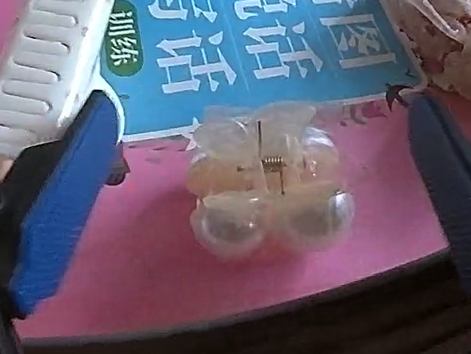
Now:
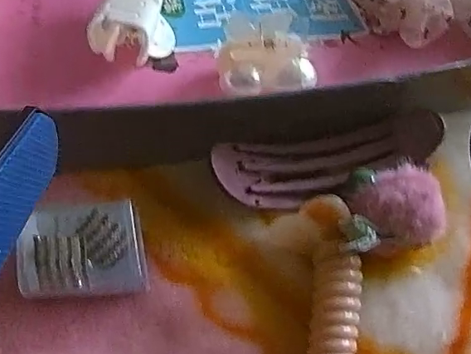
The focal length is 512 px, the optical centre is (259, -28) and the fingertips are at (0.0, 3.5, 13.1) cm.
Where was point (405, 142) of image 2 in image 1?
out of view
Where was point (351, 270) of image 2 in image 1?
out of view
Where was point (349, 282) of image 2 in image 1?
out of view
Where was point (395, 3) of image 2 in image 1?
out of view
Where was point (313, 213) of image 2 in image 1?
out of view
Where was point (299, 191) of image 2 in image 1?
out of view
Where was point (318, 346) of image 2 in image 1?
out of view
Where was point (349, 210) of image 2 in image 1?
out of view
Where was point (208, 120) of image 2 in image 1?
[167, 340]
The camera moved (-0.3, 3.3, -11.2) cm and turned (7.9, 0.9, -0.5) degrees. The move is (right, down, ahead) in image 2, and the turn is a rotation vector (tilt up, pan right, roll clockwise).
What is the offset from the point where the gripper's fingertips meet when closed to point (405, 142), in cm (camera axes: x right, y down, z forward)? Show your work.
Same point in image 1: out of view, so can't triangulate
Depth by eye: about 20.6 cm
Right of the camera: about 6.3 cm
Down from the camera: about 7.3 cm
From the fingertips = (right, down, depth) - fingertips = (6.3, 7.3, 20.6) - (0.0, 3.5, 13.1) = (6.3, 3.8, 7.5) cm
Between the fingers? no
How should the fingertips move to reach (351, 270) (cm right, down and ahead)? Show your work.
Same point in image 1: out of view, so can't triangulate
Depth by eye: about 15.8 cm
Right of the camera: about 3.2 cm
Down from the camera: about 10.6 cm
From the fingertips = (right, down, depth) - fingertips = (3.2, 10.6, 15.8) - (0.0, 3.5, 13.1) = (3.2, 7.1, 2.7) cm
Between the fingers? no
